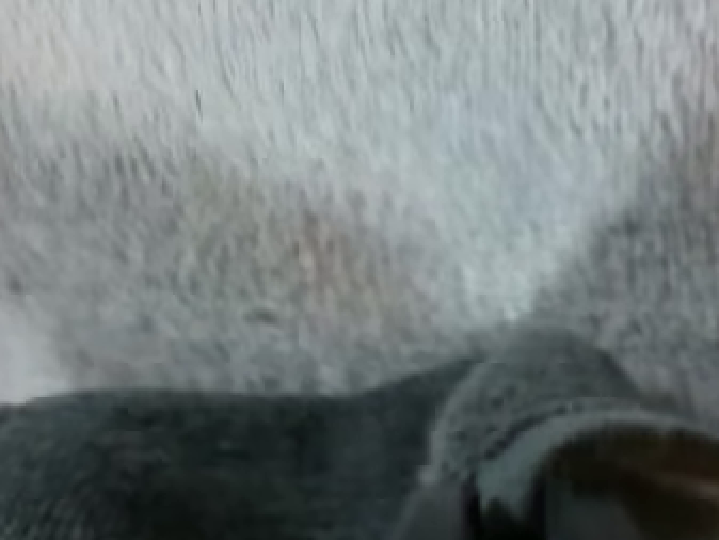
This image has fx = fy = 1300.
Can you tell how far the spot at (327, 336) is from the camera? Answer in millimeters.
281 millimeters

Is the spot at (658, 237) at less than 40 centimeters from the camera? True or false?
True

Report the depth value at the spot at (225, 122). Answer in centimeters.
28.0 centimeters

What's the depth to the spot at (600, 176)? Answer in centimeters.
23.0 centimeters

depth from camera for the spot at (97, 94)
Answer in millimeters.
300 millimeters

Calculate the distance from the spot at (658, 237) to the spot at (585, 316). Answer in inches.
0.9 inches

